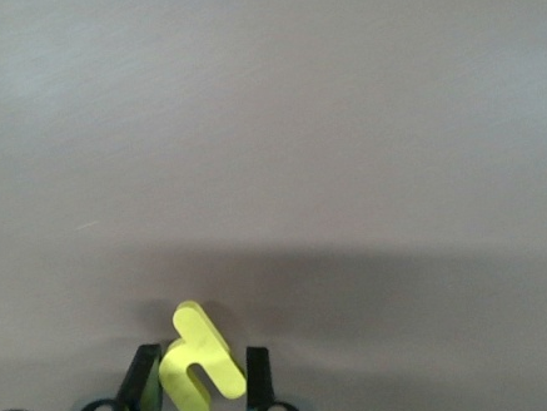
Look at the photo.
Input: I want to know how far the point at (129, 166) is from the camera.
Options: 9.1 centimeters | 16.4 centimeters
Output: 16.4 centimeters
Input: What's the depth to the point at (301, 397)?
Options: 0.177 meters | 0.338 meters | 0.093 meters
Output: 0.177 meters
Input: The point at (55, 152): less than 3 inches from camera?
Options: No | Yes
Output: No
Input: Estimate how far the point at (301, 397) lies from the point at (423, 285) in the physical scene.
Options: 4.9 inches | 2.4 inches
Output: 2.4 inches
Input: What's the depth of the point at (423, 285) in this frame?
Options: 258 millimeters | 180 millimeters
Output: 180 millimeters
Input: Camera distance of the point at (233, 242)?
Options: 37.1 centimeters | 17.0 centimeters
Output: 17.0 centimeters
